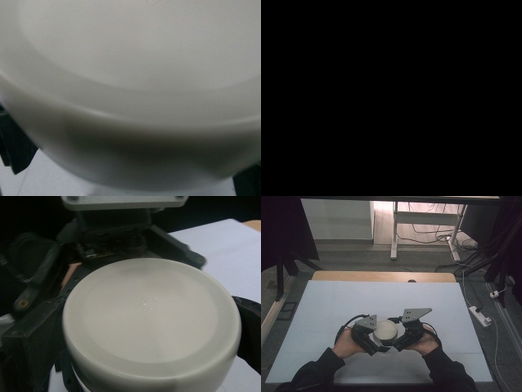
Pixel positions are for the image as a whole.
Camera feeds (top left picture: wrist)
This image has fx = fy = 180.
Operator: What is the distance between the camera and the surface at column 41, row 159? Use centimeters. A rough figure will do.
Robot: 17
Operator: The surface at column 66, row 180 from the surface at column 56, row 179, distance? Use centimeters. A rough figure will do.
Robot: 1
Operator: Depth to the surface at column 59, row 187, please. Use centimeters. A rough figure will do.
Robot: 16
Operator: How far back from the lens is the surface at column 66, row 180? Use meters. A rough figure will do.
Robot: 0.16
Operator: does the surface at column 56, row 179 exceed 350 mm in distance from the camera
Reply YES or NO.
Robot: NO
